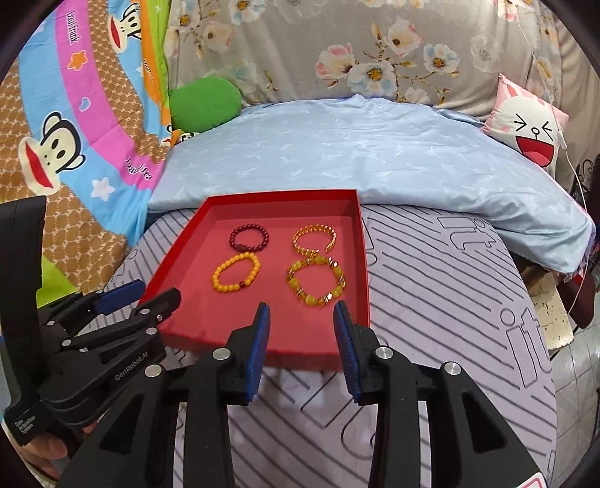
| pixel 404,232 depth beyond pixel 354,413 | 150 millimetres |
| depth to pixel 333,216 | 355 millimetres |
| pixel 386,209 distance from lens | 353 millimetres |
